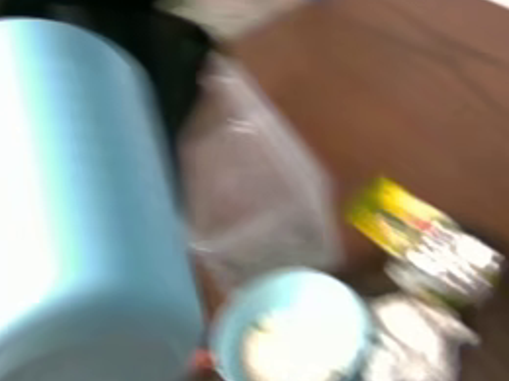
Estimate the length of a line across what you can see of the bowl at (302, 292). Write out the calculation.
Physical span ≈ 12.2 cm
Opposite edges: (217, 316), (364, 356)
Span in pixels = √((364 - 217)² + (356 - 316)²) = 152 px
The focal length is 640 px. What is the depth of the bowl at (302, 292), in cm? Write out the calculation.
Distance = focal length · physical span / span in pixels = 640 · 12.2 / 152 = 51.4 cm
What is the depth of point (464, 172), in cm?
61.5
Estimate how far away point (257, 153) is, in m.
0.76
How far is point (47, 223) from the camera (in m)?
0.13
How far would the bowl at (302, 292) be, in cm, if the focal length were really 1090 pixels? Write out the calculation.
Distance = focal length · physical span / span in pixels = 1090 · 12.2 / 152 = 87.5 cm
